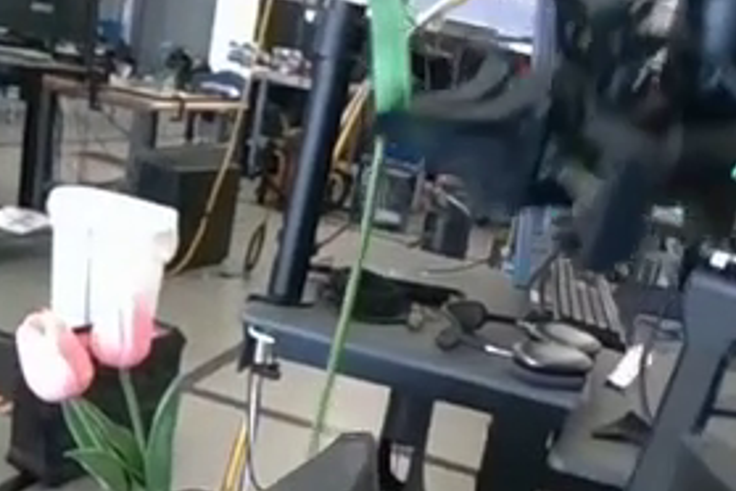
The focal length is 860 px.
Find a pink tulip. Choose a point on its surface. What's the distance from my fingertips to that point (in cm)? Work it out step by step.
Where the fingertips would meet: pixel (532, 469), depth ≈ 11.0 cm
Pink tulip: pixel (56, 362), depth ≈ 44.5 cm
Forward = object depth - fingertip depth = 44.5 - 11.0 = 33.5 cm
Right of the fingertips ≈ -21.7 cm
Down from the fingertips ≈ 0.4 cm
Straight-line distance = √(forward² + right² + down²) = √(33.5² + (-21.7)² + 0.4²) = 39.9 cm
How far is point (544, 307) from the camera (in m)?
1.214
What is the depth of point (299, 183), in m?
1.106
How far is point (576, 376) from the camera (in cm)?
105.4
